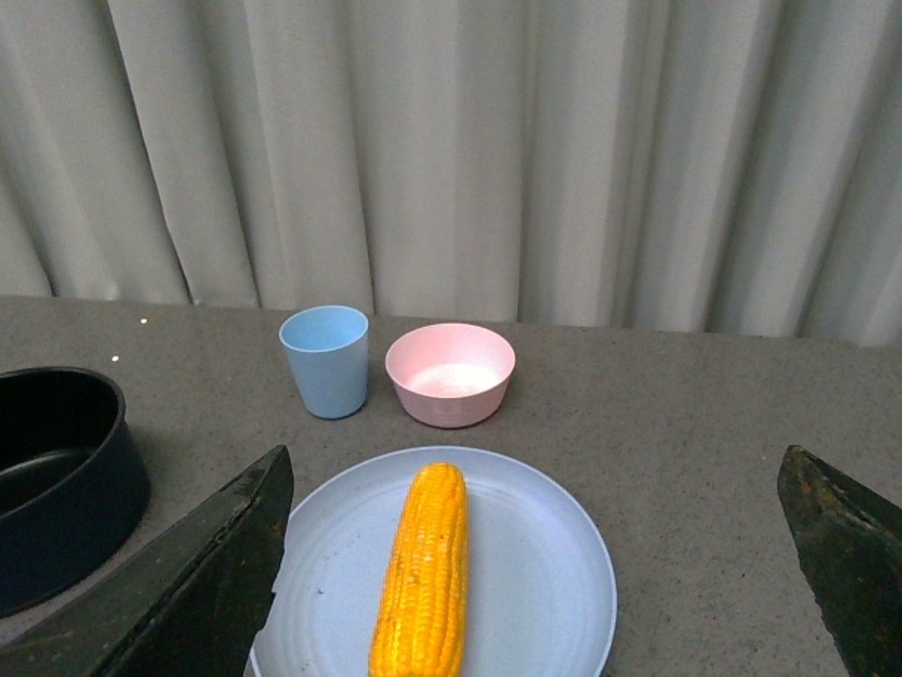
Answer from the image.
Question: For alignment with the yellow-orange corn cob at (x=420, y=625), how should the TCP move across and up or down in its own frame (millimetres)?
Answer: It's 38 millimetres to the left and 227 millimetres down.

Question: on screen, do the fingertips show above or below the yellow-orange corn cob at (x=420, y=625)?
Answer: The fingertips appear above the yellow-orange corn cob at (x=420, y=625) in the camera image.

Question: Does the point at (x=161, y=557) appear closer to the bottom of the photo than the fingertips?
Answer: Yes.

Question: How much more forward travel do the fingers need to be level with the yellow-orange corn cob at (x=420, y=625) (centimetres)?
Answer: Around 11.8 centimetres forward.

